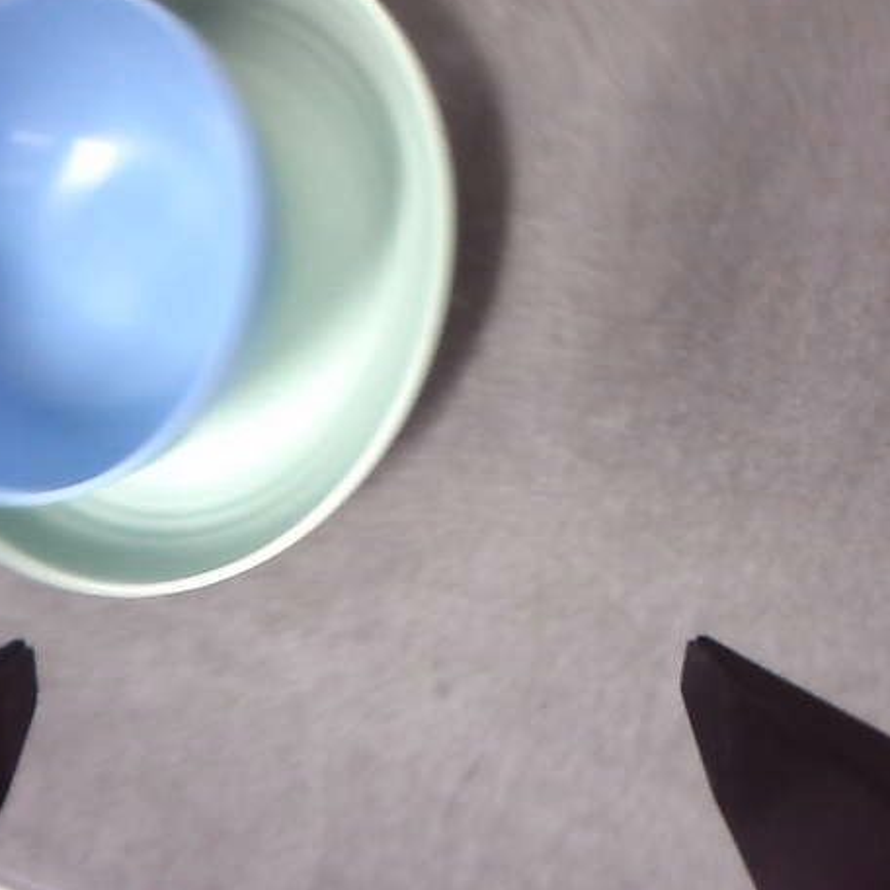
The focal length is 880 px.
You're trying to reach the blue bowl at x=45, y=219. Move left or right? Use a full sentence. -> Relative to the gripper, the blue bowl is on the left.
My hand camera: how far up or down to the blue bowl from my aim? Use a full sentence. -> In the end effector frame, the vertical misalignment between the approach axis and the blue bowl is 3.9cm up.
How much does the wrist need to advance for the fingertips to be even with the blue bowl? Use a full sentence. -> The axial distance from the jaws to the blue bowl is 19.7cm.
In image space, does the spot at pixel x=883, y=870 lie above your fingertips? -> No.
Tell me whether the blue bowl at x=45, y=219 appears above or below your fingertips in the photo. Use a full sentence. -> The blue bowl at x=45, y=219 appears above the fingertips in the photo.
